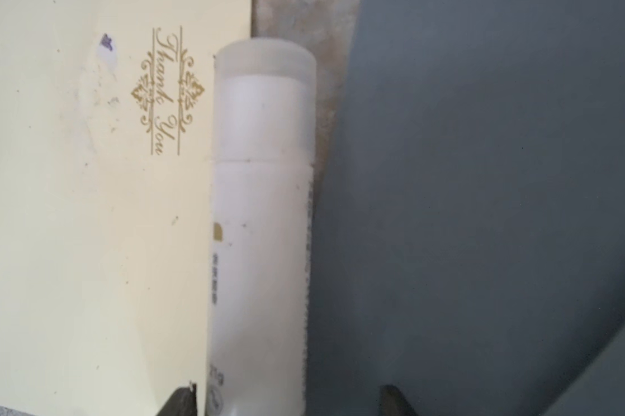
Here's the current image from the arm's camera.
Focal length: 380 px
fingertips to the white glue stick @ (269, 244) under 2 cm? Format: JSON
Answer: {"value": false}
